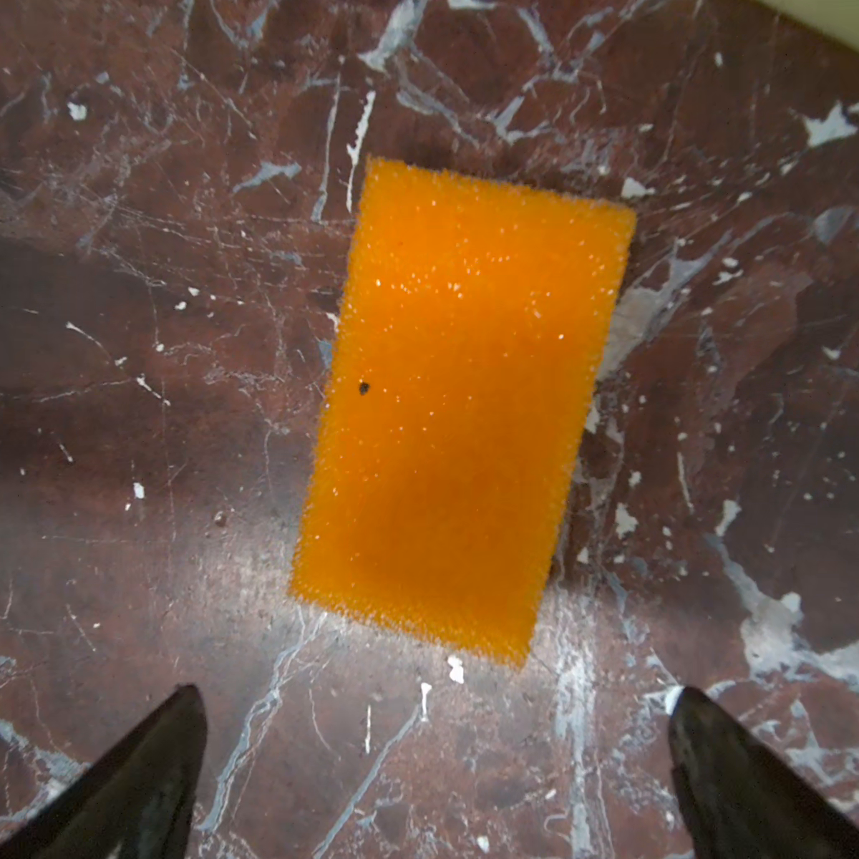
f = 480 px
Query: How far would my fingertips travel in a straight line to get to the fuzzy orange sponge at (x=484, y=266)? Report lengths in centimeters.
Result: 9.2 centimeters.
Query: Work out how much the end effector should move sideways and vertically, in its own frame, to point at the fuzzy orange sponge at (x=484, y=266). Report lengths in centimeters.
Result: Right by 1.1 centimeters; up by 6.9 centimeters.
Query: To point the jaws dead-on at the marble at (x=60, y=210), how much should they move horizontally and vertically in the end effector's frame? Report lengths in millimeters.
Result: Left by 122 millimeters; up by 78 millimeters.
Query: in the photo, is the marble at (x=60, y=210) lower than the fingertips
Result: No.
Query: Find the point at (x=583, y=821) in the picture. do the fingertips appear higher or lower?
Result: Higher.
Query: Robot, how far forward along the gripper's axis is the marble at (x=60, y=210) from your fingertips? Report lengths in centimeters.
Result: 10.6 centimeters.
